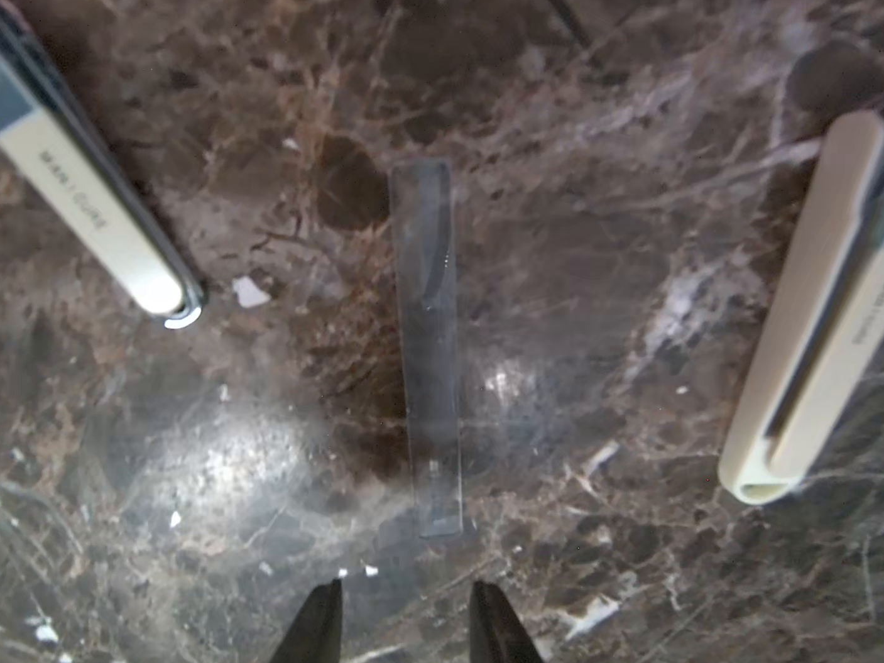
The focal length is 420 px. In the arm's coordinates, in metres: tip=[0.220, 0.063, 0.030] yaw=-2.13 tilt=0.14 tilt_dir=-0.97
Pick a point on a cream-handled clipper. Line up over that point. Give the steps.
Cream-handled clipper: pixel (86, 188)
Going straight down, the gripper lands at: (401, 527)
Gap right in the image ≈ -0.058 m
Gap up in the image ≈ 0.081 m
Image right, in the arm's axes = (cos(yaw), sin(yaw)) = (cos(-2.13), sin(-2.13)) = (-0.531, -0.848)
Image up, in the arm's axes = (-sin(yaw), cos(yaw)) = (0.848, -0.531)
Move = gap right × image right + gap up × image up = -0.058 × (-0.531, -0.848) + 0.081 × (0.848, -0.531) = (0.099, 0.006) m
New position = tip + move = (0.220, 0.063) + (0.099, 0.006) = (0.319, 0.069) m
Distance to move = √(0.099² + 0.006²) = 0.099 m
Lined up to begin with (within 0.02 m)? 0.099 ≥ 0.02, so no
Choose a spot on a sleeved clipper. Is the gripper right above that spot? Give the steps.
Sleeved clipper: pixel (824, 300)
Going straight down, the gripper lands at: (401, 527)
Gap right in the image ≈ 0.089 m
Gap up in the image ≈ 0.061 m
Image right, in the arm's axes = (cos(yaw), sin(yaw)) = (cos(-2.13), sin(-2.13)) = (-0.531, -0.848)
Image up, in the arm's axes = (-sin(yaw), cos(yaw)) = (0.848, -0.531)
Move = gap right × image right + gap up × image up = 0.089 × (-0.531, -0.848) + 0.061 × (0.848, -0.531) = (0.004, -0.108) m
New position = tip + move = (0.220, 0.063) + (0.004, -0.108) = (0.224, -0.045) m
Distance to move = √(0.004² + (-0.108)²) = 0.108 m
Lined up (within 0.02 m)? 0.108 ≥ 0.02, so no
